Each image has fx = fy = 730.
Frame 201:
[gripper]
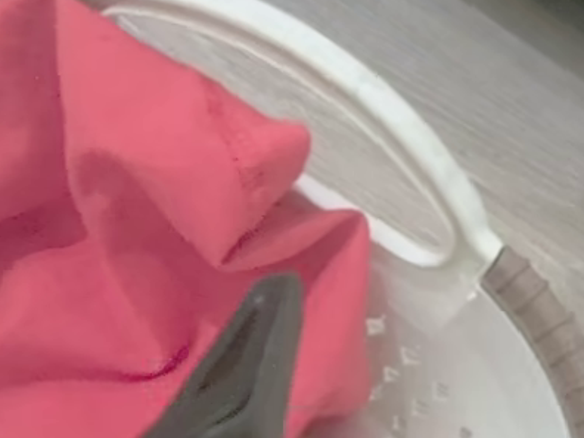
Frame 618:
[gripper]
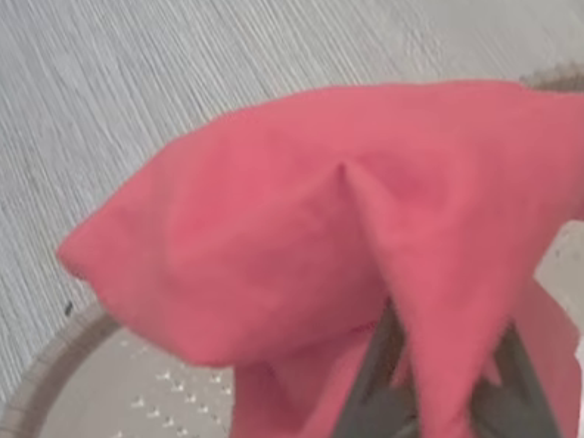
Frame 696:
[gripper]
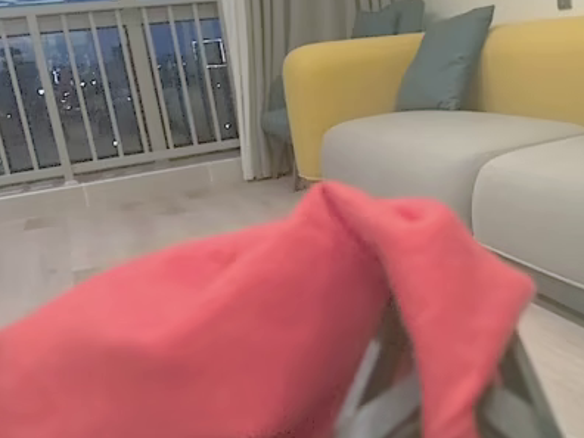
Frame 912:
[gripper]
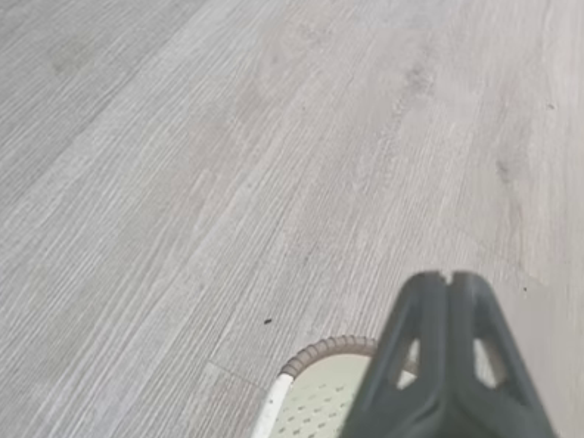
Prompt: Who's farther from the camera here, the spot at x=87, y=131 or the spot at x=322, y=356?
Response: The spot at x=87, y=131 lies farther out.

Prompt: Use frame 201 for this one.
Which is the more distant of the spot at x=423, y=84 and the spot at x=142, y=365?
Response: I'd go with the spot at x=423, y=84.

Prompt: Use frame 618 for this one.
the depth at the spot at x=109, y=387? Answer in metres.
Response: 0.262 m, roughly.

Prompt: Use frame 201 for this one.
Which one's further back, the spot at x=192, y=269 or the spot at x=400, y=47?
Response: The spot at x=400, y=47 is the more distant one.

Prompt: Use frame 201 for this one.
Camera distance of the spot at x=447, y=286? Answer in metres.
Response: The spot at x=447, y=286 sits about 0.182 m away.

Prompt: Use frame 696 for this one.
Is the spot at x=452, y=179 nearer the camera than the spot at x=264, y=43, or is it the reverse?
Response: The spot at x=452, y=179 is nearer.

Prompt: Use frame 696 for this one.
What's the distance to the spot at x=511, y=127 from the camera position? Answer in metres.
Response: 2.193 m, roughly.

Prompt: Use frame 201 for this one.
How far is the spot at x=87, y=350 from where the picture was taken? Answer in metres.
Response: I'd estimate 0.203 m.

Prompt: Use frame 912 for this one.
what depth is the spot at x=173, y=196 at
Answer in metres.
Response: About 0.706 m from the camera.

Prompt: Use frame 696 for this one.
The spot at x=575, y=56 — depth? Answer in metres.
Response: Close to 2.318 m.

